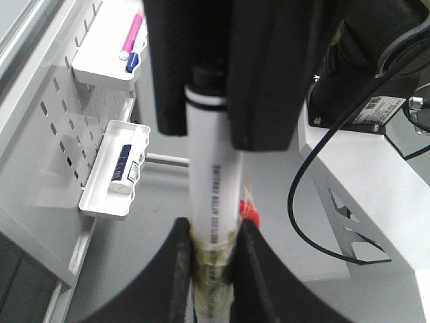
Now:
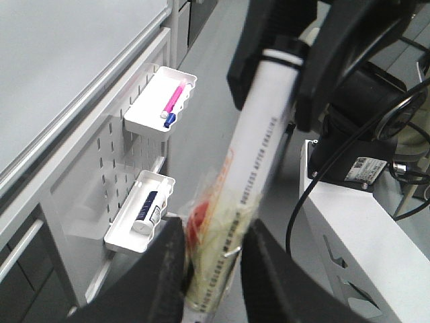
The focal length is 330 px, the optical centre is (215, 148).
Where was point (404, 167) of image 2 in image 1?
[420, 99]
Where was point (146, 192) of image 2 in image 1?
[118, 146]
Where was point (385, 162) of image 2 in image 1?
[404, 100]
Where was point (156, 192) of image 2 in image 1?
[130, 146]
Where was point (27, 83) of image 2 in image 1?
out of view
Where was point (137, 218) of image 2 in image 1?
[112, 178]
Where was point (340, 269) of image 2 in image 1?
[345, 220]
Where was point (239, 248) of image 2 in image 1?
moved
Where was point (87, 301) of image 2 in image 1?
[73, 272]
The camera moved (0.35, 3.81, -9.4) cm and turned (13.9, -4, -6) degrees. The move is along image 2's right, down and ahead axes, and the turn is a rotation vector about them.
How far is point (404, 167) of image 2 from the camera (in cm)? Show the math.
Same point in image 1: (420, 99)
Lens distortion: small
With the camera's turn undone = (420, 99) rotated by (-13.9, 4, 6) degrees = (454, 203)
Shift in x = 454 − 404 = 50 px
Pixels from centre = 454 − 215 = 239 px
Depth = (focal length × move right − pixels from centre × move ahead) ÷ shift = (330 × 0.35 − 239 × (-9.4)) ÷ 50 = (115.5 − (-2246.6)) ÷ 50 = 2362.1 ÷ 50 = 47.2 cm
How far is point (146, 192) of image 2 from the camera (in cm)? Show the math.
Same point in image 1: (118, 146)
Lens distortion: small
With the camera's turn undone = (118, 146) rotated by (-13.9, 4, 6) degrees = (137, 218)
Shift in y = 218 − 192 = 26 px
Pixels from centre = 218 − 148 = 70 px
Depth = (focal length × move down − pixels from centre × move ahead) ÷ shift = (330 × 3.81 − 70 × (-9.4)) ÷ 26 = (1257.3 − (-658)) ÷ 26 = 1915.3 ÷ 26 = 73.7 cm
